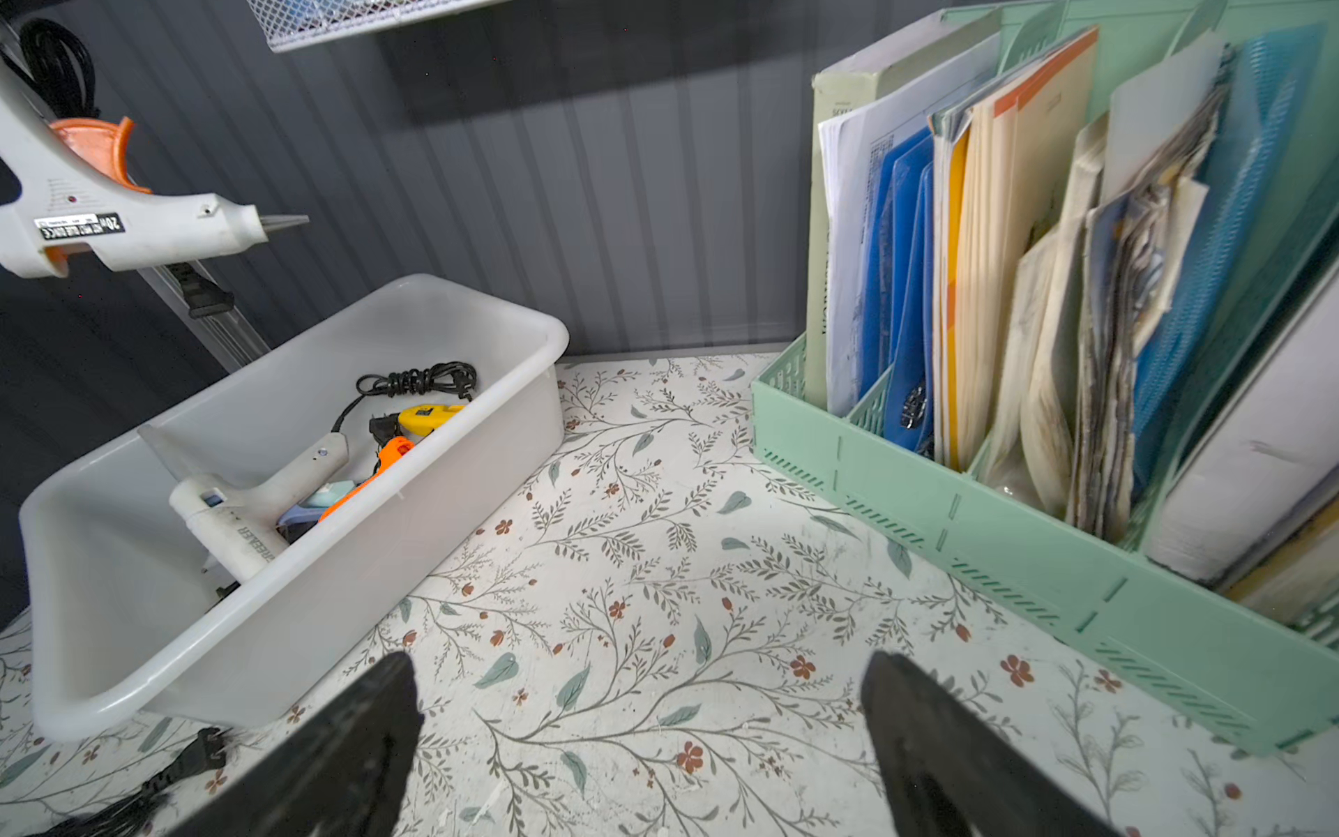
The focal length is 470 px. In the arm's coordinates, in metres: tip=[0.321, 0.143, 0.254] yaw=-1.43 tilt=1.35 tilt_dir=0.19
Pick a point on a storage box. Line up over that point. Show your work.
Storage box: pixel (132, 643)
Spot straight below the gripper: below the picture
Offset right in the picture ≈ -0.395 m
Offset up in the picture ≈ 0.108 m
Picture right, in the arm's axes = (cos(yaw), sin(yaw)) = (cos(-1.43), sin(-1.43)) = (0.140, -0.990)
Picture up, in the arm's axes = (-sin(yaw), cos(yaw)) = (0.990, 0.140)
Move = offset right × picture right + offset up × picture up = -0.395 × (0.140, -0.990) + 0.108 × (0.990, 0.140) = (0.052, 0.406) m
Target = tip + move = (0.321, 0.143) + (0.052, 0.406) = (0.373, 0.549) m
Distance to move = √(0.052² + 0.406²) = 0.409 m
Lined up before moving (within 0.02 m)? 0.409 ≥ 0.02, so no
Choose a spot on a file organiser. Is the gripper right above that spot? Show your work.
File organiser: pixel (1053, 585)
Spot straight below the gripper: below the picture
Offset right in the picture ≈ 0.207 m
Offset up in the picture ≈ 0.116 m
Picture right, in the arm's axes = (cos(yaw), sin(yaw)) = (cos(-1.43), sin(-1.43)) = (0.140, -0.990)
Picture up, in the arm's axes = (-sin(yaw), cos(yaw)) = (0.990, 0.140)
Move = offset right × picture right + offset up × picture up = 0.207 × (0.140, -0.990) + 0.116 × (0.990, 0.140) = (0.144, -0.189) m
Target = tip + move = (0.321, 0.143) + (0.144, -0.189) = (0.465, -0.046) m
Distance to move = √(0.144² + (-0.189)²) = 0.238 m
Lined up (within 0.02 m)? 0.238 ≥ 0.02, so no
